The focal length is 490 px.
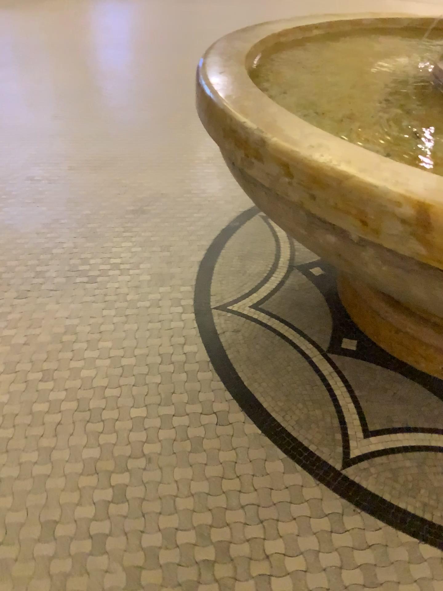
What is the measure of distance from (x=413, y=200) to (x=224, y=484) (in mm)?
840

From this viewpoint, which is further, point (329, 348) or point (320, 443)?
point (329, 348)

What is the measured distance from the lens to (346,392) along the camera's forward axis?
1470 millimetres

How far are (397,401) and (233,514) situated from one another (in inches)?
23.9

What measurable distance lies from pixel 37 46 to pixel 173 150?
2.55 m

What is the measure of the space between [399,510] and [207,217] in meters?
1.46

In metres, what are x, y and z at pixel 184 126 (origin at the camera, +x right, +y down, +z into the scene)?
(-0.23, -1.04, 3.13)

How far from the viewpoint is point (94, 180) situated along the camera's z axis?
2506 millimetres

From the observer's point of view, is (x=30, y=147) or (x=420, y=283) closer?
(x=420, y=283)

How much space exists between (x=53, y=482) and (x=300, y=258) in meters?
1.26

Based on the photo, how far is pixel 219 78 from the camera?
123cm

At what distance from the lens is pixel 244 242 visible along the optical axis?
2090 millimetres

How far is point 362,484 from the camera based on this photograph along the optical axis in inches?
48.6

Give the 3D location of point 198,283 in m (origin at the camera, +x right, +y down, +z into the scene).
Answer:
(-0.08, -0.02, 1.85)

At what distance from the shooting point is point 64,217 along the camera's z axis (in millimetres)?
2209

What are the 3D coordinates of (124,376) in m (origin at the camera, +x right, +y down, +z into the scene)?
(-0.29, 0.27, 1.49)

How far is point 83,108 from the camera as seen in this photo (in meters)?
3.33

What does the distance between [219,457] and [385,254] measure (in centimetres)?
72

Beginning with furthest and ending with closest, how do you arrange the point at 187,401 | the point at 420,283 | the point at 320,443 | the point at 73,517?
the point at 187,401, the point at 320,443, the point at 73,517, the point at 420,283

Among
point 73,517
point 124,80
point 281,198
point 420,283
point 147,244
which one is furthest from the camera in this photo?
point 124,80

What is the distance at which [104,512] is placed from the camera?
1.16 metres

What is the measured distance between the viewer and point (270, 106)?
1.09 metres
